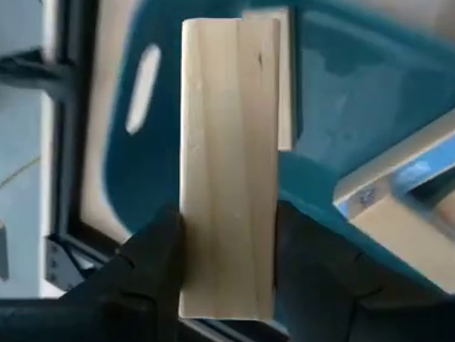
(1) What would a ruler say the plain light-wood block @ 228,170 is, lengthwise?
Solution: Around 2.9 inches.
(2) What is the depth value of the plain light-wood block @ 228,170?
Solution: Around 3.8 inches.
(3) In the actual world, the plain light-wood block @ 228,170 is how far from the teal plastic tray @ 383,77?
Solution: Around 5.5 inches.
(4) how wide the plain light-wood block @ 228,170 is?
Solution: Around 0.9 inches.
